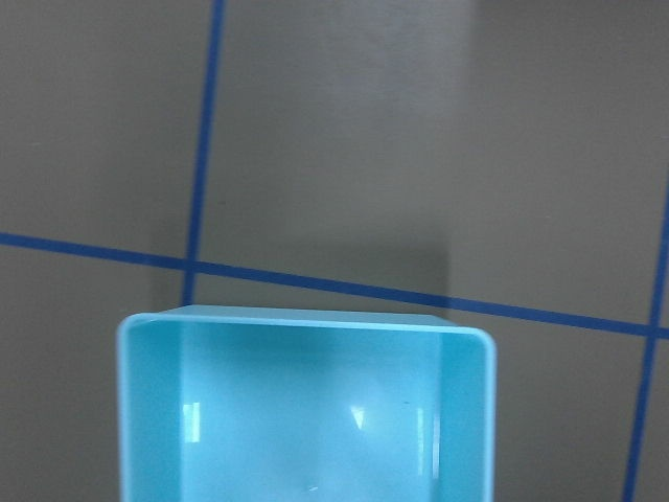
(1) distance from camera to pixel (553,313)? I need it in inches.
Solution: 16.9 in
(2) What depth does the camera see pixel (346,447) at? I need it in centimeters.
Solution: 42.4 cm
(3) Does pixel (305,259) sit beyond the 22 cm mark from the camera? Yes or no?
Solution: yes
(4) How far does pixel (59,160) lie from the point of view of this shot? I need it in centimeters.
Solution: 41.9 cm
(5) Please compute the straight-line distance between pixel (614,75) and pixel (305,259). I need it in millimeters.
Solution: 316 mm
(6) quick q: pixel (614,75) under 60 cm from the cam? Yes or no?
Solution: yes
